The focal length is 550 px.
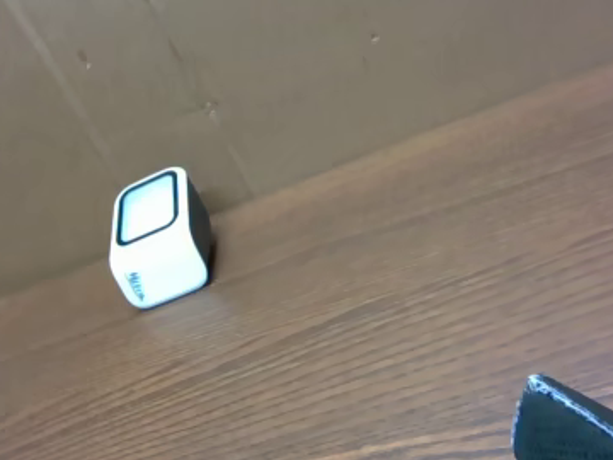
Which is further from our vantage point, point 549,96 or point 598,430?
point 549,96

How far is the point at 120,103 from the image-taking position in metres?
0.613

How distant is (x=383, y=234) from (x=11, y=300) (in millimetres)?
542

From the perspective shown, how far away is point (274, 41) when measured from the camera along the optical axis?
22.59 inches

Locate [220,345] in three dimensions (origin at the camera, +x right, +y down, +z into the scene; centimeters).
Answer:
(-7.0, 9.2, 44.4)

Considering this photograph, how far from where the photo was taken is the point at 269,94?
0.604 metres

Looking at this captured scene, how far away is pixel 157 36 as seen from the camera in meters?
0.573

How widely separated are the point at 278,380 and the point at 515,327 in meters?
0.154

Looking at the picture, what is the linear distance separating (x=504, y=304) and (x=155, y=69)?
1.419 ft

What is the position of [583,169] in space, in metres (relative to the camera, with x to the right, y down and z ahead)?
(0.208, -0.047, 0.441)

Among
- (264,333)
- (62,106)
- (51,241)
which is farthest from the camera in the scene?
(51,241)

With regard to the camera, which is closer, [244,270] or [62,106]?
[244,270]

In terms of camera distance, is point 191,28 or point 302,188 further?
point 302,188

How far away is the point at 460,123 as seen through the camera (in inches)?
23.37

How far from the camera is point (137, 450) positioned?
381mm

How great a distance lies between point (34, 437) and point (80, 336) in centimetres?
12.9

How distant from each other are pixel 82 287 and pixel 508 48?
55.0 centimetres

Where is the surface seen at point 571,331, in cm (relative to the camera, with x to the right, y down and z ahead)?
(14.4, 5.5, 32.4)

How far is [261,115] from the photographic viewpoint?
61.6cm

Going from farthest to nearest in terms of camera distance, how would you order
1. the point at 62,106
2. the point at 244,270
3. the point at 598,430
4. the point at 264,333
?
the point at 62,106
the point at 244,270
the point at 264,333
the point at 598,430

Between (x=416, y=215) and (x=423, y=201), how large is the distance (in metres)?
0.021

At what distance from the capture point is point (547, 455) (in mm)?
91

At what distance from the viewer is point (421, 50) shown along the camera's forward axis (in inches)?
22.68
